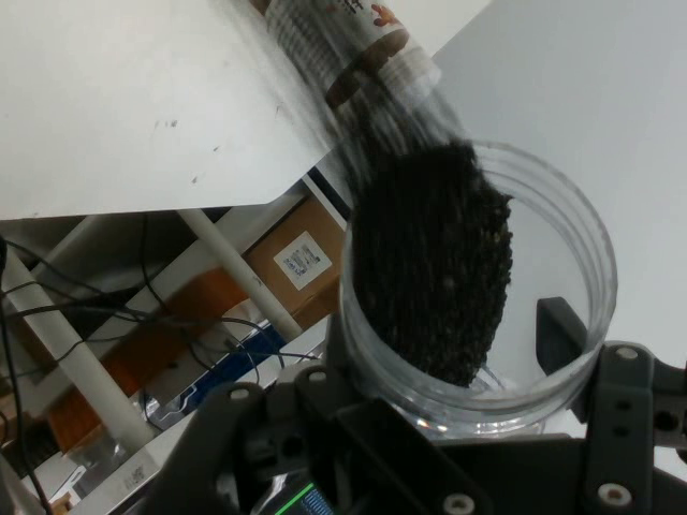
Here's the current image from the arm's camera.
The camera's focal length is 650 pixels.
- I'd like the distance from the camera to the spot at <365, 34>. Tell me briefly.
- Approximately 35.7 centimetres.
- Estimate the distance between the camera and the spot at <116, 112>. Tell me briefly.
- 41.6 centimetres from the camera.
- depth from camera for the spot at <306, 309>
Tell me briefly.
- Somewhere near 145.9 centimetres.
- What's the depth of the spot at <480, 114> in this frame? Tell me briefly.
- Around 100.4 centimetres.
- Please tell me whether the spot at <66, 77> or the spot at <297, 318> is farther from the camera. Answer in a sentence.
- The spot at <297, 318>, it's more distant.
